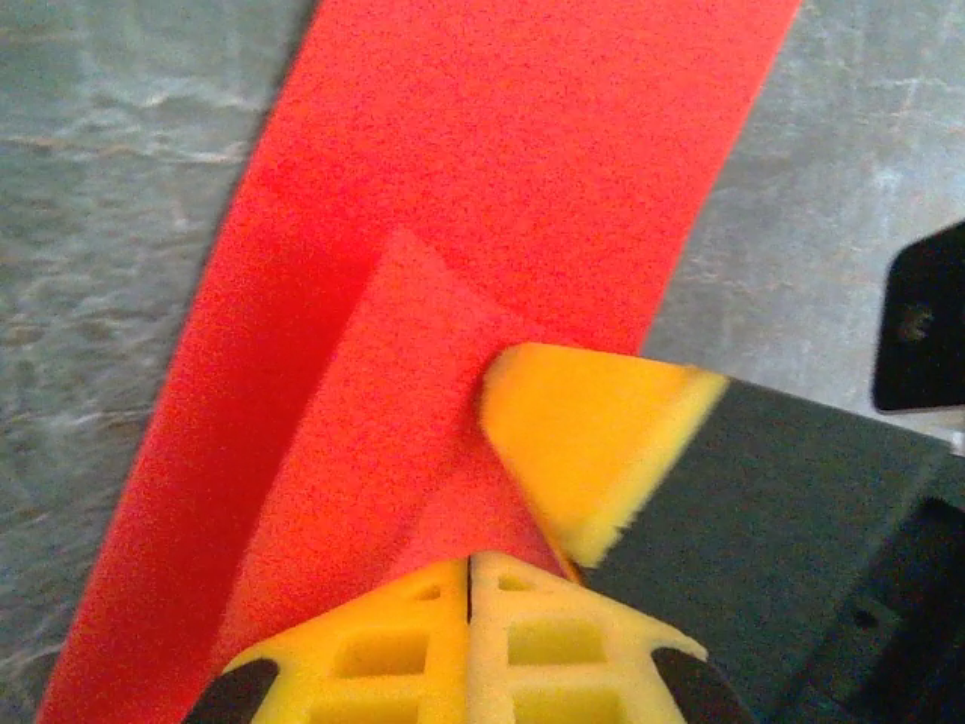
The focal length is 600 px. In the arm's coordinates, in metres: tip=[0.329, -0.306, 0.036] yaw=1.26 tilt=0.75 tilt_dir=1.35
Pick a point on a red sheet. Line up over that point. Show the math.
Red sheet: at (548, 139)
Going straight down, the gripper lands at: (408, 525)
Offset right in the picture: about 0.035 m
Offset up in the picture: about 0.064 m
Picture right, in the arm's axes = (cos(yaw), sin(yaw)) = (cos(1.26), sin(1.26)) = (0.306, 0.952)
Picture up, in the arm's axes = (-sin(yaw), cos(yaw)) = (-0.952, 0.306)
Move = offset right * picture right + offset up * picture up = 0.035 * (0.306, 0.952) + 0.064 * (-0.952, 0.306) = (-0.050, 0.053) m
New position = tip + move = (0.329, -0.306) + (-0.050, 0.053) = (0.279, -0.253) m
Distance to move = sqrt((-0.050)^2 + 0.053^2) = 0.073 m
Lined up to begin with (within 0.02 m)? 0.073 >= 0.02, so no
